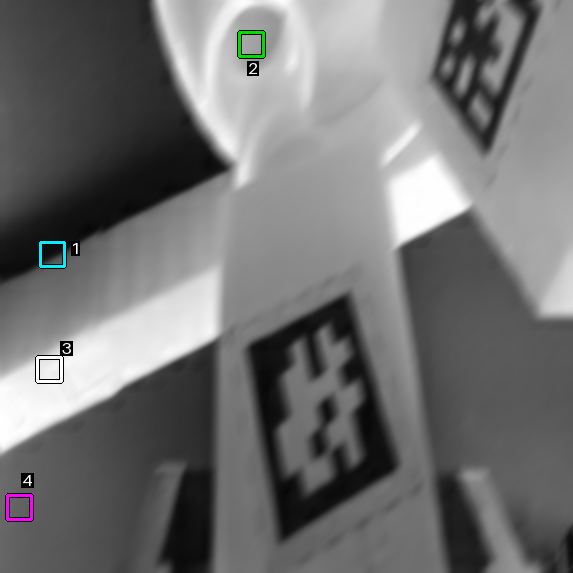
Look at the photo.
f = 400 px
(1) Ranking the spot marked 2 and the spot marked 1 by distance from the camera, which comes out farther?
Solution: spot marked 1
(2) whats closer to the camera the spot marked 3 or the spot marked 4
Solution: spot marked 3
